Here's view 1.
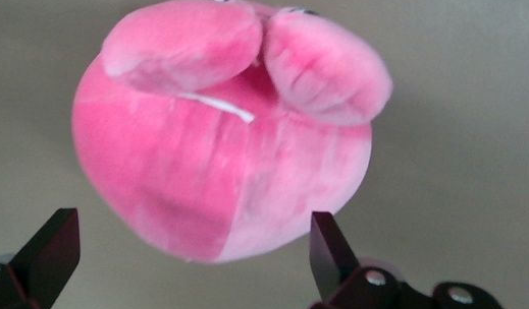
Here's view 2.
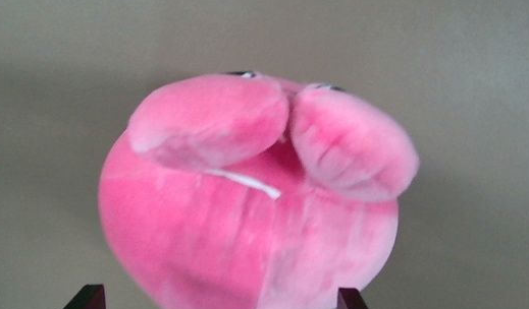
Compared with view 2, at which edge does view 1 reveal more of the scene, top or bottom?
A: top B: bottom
B
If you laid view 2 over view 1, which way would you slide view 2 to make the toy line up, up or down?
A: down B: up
B
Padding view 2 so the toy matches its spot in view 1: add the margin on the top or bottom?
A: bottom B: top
A
